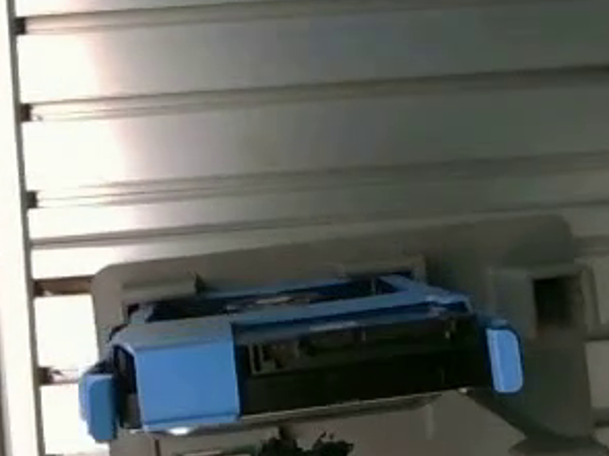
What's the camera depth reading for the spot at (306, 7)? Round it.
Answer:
37 centimeters
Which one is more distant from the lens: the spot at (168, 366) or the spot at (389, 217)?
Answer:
The spot at (389, 217)
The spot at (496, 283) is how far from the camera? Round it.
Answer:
37 centimeters
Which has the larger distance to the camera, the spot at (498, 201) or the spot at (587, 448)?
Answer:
The spot at (498, 201)
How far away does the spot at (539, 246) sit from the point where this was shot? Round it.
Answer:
38 centimeters
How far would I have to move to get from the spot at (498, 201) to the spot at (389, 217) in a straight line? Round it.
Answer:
5 centimeters
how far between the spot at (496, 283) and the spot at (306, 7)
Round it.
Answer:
15 centimeters
